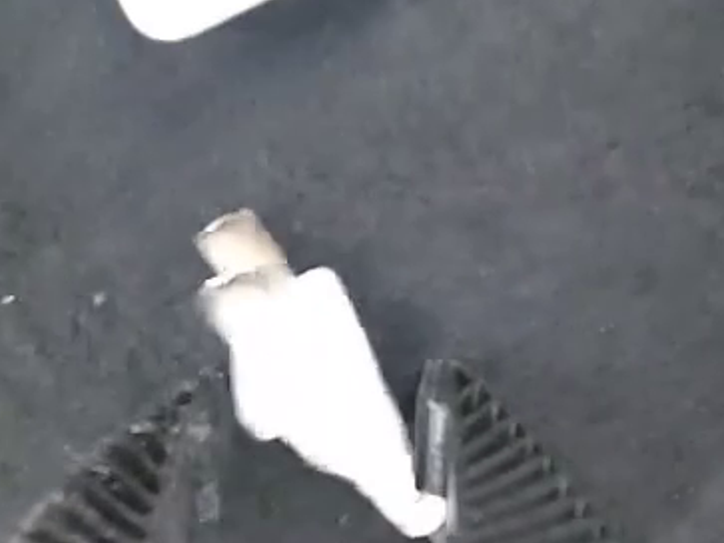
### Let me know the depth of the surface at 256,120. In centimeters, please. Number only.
11.1

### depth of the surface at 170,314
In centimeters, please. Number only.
11.8

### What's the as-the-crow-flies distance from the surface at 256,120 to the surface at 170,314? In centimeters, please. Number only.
2.8

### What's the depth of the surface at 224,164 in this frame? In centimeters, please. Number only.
11.2

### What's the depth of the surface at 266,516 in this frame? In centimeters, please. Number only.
13.1

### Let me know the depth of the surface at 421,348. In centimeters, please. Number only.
12.4

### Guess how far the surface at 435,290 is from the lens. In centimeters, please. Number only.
12.1

